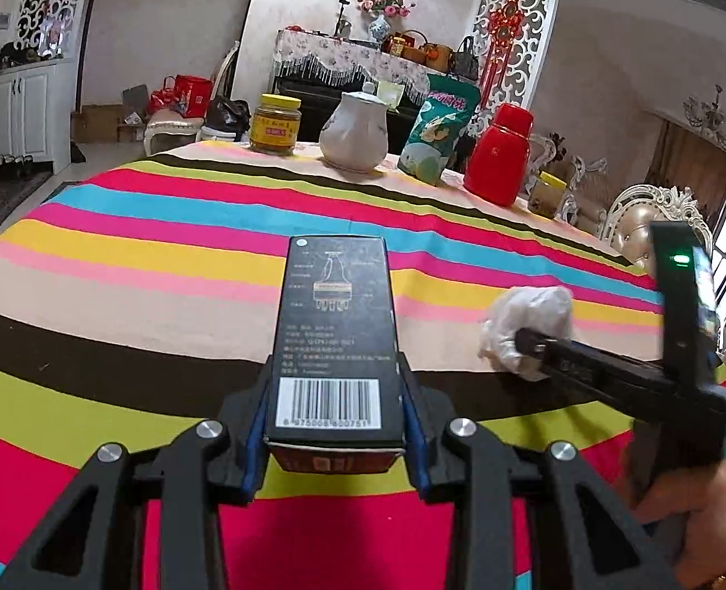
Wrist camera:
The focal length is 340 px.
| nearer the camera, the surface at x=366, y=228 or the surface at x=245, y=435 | The surface at x=245, y=435. |
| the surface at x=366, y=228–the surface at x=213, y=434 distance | 35 cm. |
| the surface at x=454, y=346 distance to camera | 27 cm. |
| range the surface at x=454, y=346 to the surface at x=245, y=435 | 22 cm. |
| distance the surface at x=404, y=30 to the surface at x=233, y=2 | 170 cm. |
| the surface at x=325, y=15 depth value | 187 cm. |
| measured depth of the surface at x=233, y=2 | 219 cm. |
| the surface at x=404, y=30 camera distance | 208 cm. |
